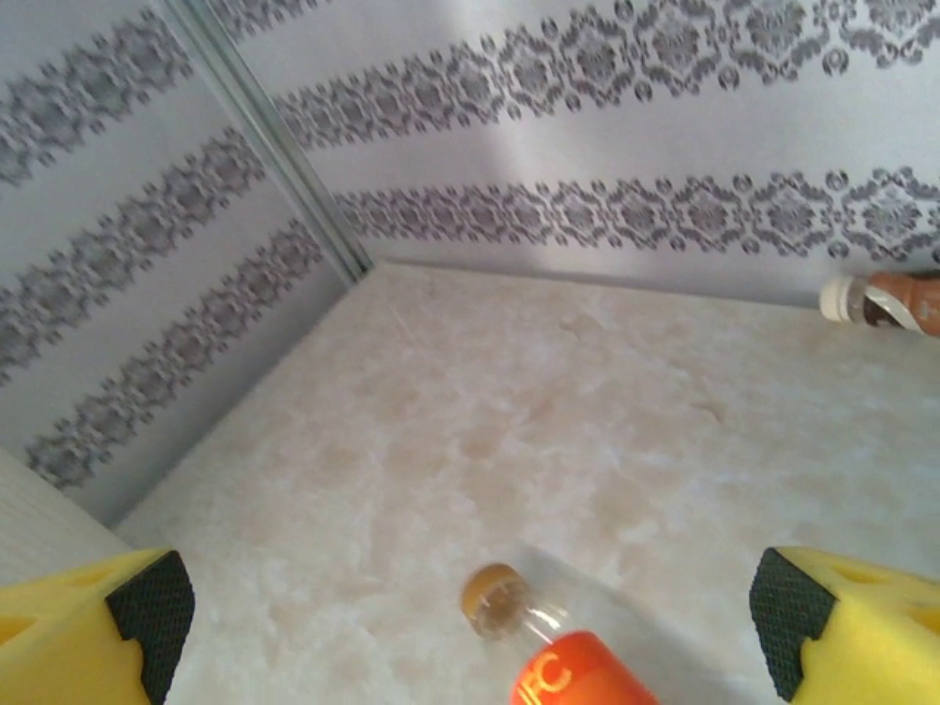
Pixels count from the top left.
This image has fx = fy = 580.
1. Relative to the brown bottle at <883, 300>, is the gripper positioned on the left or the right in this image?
Left
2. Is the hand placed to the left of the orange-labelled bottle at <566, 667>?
Yes
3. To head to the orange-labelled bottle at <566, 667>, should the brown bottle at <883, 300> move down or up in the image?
Down
